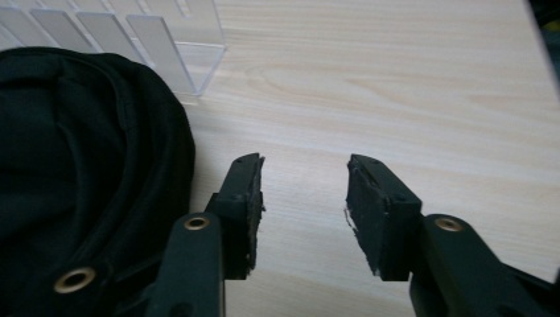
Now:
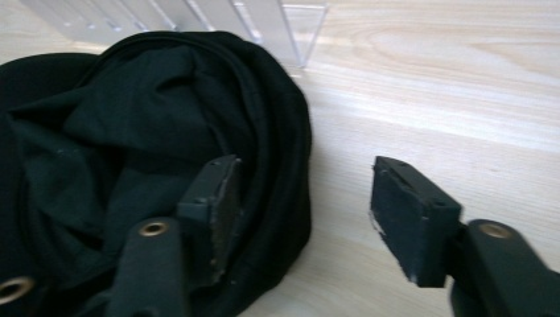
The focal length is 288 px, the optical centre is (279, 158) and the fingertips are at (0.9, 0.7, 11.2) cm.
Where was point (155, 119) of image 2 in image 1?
out of view
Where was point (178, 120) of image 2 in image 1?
[20, 119]
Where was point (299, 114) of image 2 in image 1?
[173, 121]
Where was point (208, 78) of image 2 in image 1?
[74, 85]
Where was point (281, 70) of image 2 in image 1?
[163, 85]
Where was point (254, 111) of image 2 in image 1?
[125, 121]
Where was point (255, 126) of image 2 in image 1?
[126, 135]
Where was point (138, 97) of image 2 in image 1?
out of view
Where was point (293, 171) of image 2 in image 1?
[159, 175]
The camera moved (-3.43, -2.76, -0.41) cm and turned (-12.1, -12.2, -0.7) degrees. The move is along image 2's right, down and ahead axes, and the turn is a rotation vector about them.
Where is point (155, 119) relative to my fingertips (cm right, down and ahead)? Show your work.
Same point in image 1: out of view, so can't triangulate
Depth by eye ≈ 14.7 cm
Right of the camera = (x − centre x) × depth ÷ focal length = (155 − 279) × 14.7 ÷ 288 = -6.3 cm
Down from the camera = (y − centre y) × depth ÷ focal length = (119 − 158) × 14.7 ÷ 288 = -2.0 cm
From the fingertips = (right, down, depth) − fingertips = (-6.3, -2.0, 14.7) − (0.9, 0.7, 11.2) = (-7.2, -2.7, 3.5) cm
Between the fingers? no
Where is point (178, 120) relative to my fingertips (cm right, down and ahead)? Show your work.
Same point in image 1: (20, 119)
Lens distortion: small
With the camera's turn undone = (20, 119) rotated by (12.1, 12.2, 0.7) degrees = (106, 62)
Parallax in x = 106 − 178 = -72 px
Pixels from centre = 106 − 279 = -173 px
Depth = (focal length × move right − pixels from centre × move ahead) ÷ parallax = (288 × (-3.43) − (-173) × (-0.41)) ÷ (-72) = (-987.84 − 70.93) ÷ (-72) = -1058.77 ÷ (-72) = 14.7 cm
Right of the camera = (x − centre x) × depth ÷ focal length = (178 − 279) × 14.7 ÷ 288 = -5.2 cm
Down from the camera = (y − centre y) × depth ÷ focal length = (120 − 158) × 14.7 ÷ 288 = -1.9 cm
From the fingertips = (right, down, depth) − fingertips = (-5.2, -1.9, 14.7) − (0.9, 0.7, 11.2) = (-6.1, -2.6, 3.5) cm
Between the fingers? no
